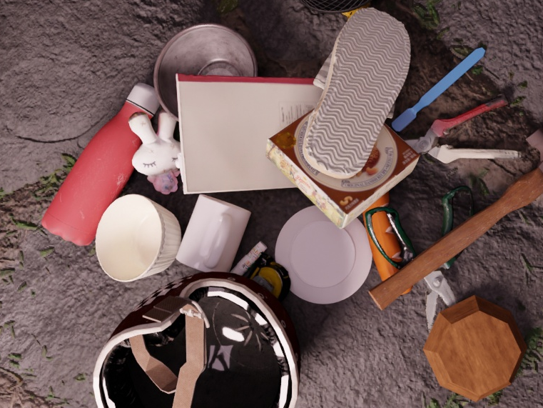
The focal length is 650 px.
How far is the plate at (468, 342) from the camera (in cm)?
83.6
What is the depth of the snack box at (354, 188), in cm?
85.1
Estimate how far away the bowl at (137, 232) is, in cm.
89.1
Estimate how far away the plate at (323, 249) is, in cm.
89.4
